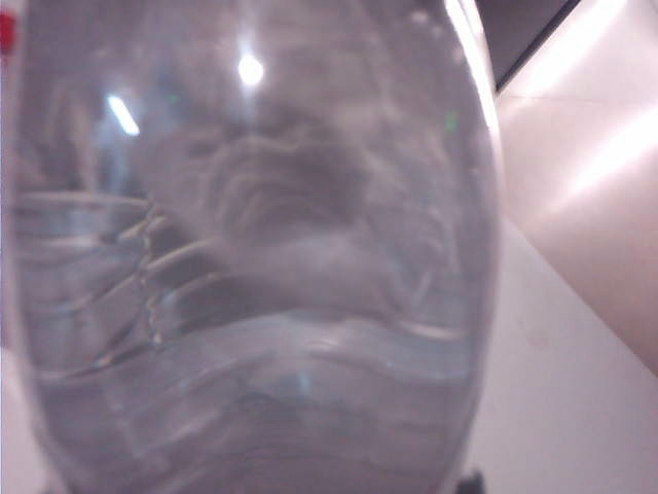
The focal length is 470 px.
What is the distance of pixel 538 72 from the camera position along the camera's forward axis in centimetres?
253.8

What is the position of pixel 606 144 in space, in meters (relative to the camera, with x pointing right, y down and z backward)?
(1.395, -0.519, -2.418)

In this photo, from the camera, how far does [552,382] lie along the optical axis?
0.314m

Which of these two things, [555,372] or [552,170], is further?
[552,170]

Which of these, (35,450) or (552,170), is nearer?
(35,450)

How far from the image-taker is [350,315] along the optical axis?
10.72 inches

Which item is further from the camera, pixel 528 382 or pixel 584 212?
pixel 584 212

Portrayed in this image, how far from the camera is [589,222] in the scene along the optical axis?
200.1 cm

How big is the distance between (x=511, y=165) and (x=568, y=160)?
38.5cm

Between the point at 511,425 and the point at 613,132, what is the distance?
273.3 cm

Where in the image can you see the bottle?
(258,258)

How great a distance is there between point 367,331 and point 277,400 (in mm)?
70

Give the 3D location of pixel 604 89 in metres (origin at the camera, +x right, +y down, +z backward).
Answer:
(1.586, -0.922, -2.768)

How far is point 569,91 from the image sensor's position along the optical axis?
2.567 metres

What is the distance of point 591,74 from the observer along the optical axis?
280.6 cm

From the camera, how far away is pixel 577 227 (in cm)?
195.9

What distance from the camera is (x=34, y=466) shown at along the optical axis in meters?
0.174

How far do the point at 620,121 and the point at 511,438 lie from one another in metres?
2.902
